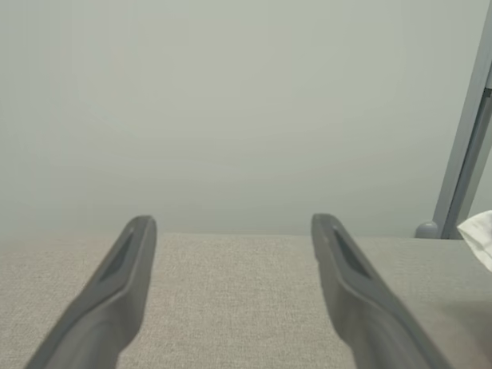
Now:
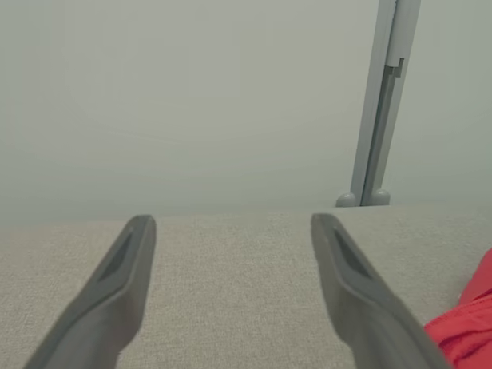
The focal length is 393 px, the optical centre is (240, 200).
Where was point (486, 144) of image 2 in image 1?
out of view
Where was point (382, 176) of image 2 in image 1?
[469, 207]
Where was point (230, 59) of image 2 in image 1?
[319, 73]
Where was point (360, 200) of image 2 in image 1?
[442, 231]
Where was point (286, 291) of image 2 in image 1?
hidden
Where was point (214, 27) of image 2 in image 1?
[306, 39]
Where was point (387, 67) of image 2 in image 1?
[487, 89]
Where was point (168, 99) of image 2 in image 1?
[250, 111]
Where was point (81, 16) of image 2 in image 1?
[172, 22]
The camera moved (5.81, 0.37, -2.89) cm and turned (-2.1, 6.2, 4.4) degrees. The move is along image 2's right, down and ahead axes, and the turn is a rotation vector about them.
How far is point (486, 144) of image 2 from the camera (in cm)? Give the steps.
Match in image 1: out of view, so can't triangulate
Estimated depth ≈ 79.9 cm
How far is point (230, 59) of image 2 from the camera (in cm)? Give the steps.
Match in image 1: (319, 73)
Lens distortion: small
With the camera's turn undone = (319, 73) rotated by (2.1, -6.2, -4.4) degrees = (266, 55)
Parallax in x = 266 − 230 = 36 px
Pixels from centre = 266 − 240 = 26 px
Depth = (focal length × move right − pixels from centre × move ahead) / parallax = (393 × 5.81 − 26 × (-2.89)) / 36 = (2283.33 − (-75.14)) / 36 = 2358.47 / 36 = 65.5 cm
